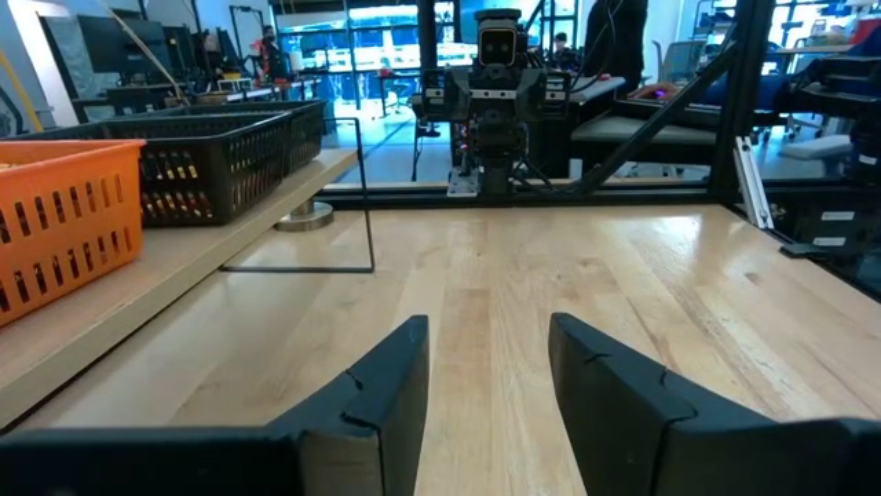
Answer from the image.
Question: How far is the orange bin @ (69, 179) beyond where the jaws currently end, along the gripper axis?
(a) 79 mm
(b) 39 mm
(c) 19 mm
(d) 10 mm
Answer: (a) 79 mm

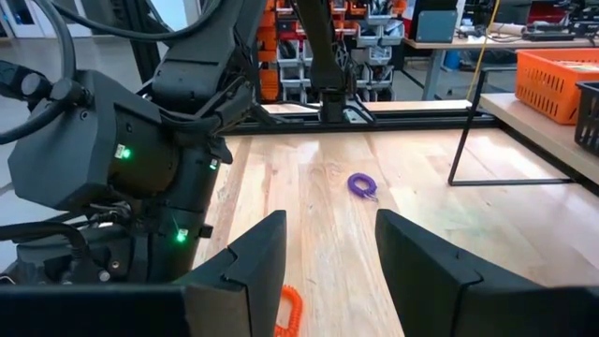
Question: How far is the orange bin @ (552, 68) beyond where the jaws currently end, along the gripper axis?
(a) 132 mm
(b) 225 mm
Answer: (b) 225 mm

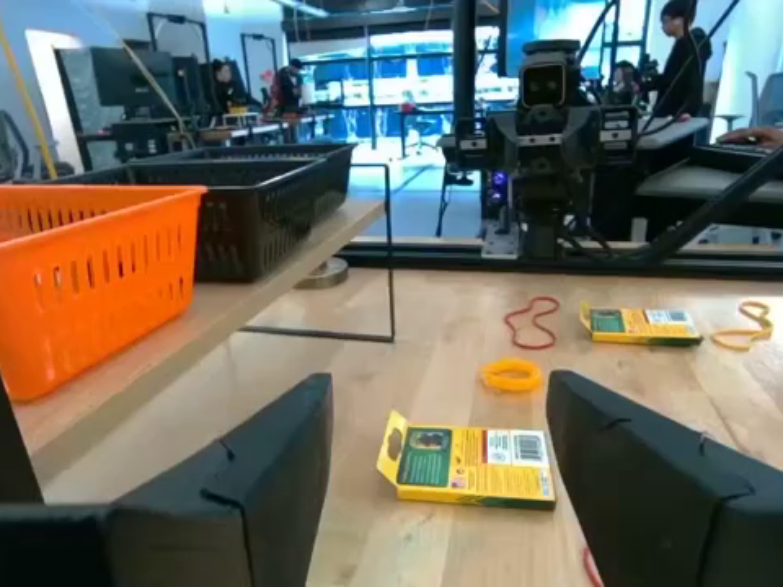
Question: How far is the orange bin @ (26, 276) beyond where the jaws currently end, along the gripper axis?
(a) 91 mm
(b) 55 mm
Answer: (b) 55 mm

